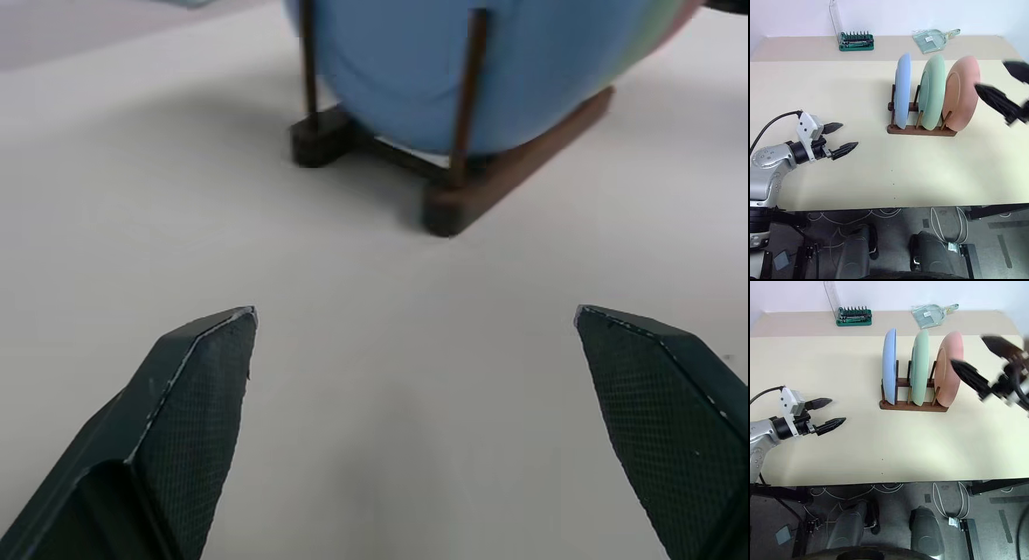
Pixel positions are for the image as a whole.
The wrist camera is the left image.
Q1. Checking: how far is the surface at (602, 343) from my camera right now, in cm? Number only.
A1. 9.3

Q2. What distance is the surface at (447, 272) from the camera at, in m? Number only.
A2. 0.206

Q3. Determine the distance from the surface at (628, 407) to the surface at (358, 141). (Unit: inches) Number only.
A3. 8.9

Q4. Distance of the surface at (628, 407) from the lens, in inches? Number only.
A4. 3.3

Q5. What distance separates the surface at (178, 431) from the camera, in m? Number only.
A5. 0.065

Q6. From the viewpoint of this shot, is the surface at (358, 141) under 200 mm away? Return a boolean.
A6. False

